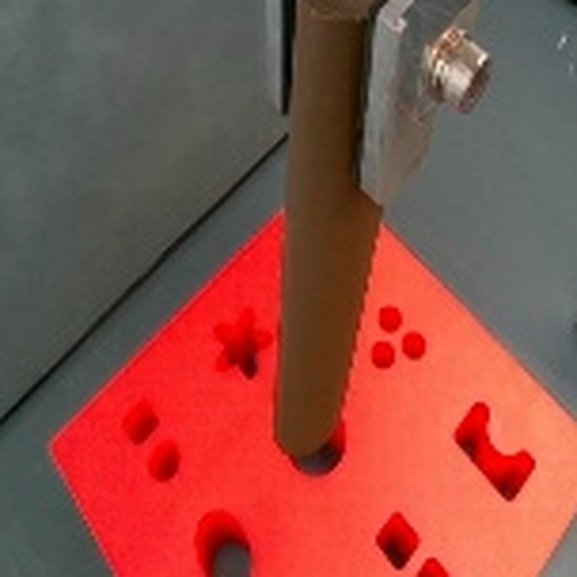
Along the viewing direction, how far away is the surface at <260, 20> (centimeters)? 48.3
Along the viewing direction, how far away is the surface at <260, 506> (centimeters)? 33.9
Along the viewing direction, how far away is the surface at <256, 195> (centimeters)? 49.0
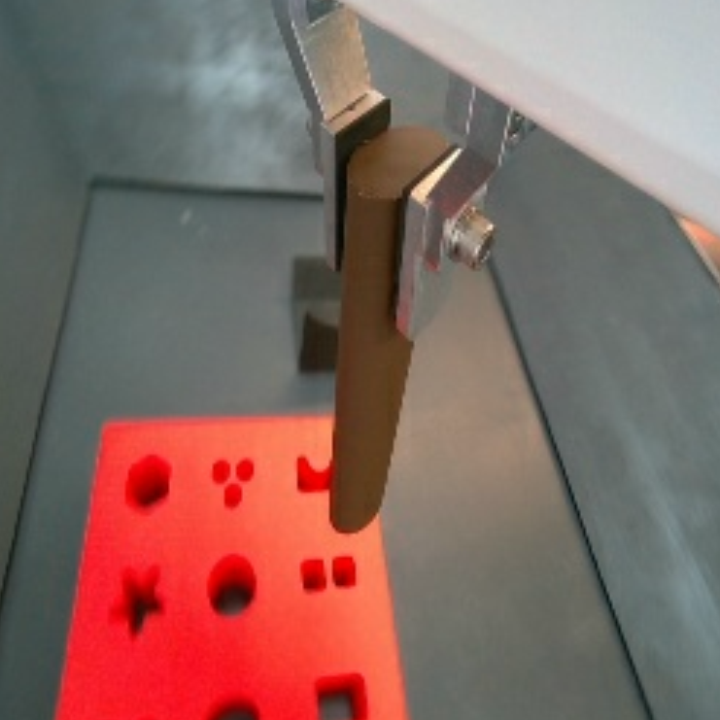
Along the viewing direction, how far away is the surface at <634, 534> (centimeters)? 45.7
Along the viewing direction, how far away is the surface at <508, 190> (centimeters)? 68.3
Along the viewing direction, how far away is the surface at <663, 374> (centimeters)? 48.9
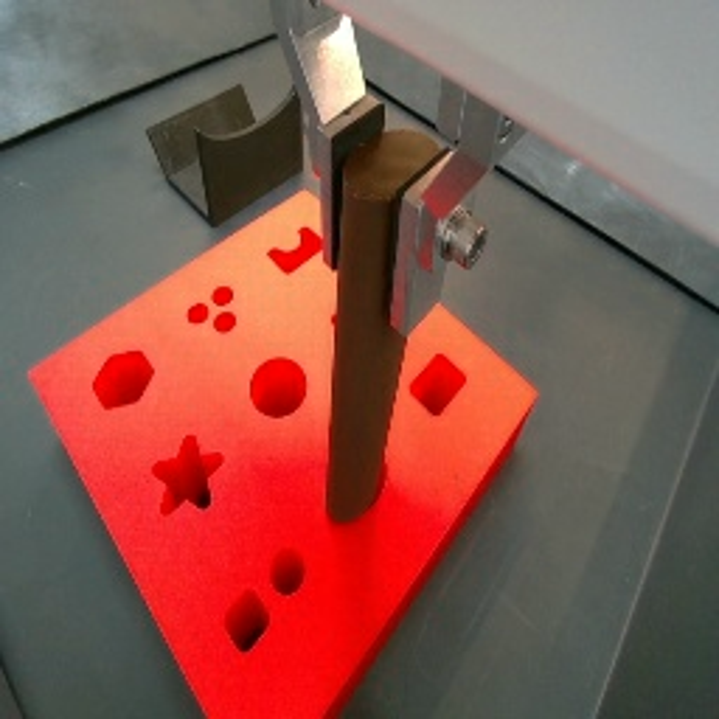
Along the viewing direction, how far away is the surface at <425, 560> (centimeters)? 22.8
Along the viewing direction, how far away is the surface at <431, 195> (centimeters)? 11.4
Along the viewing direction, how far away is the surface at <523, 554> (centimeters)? 28.4
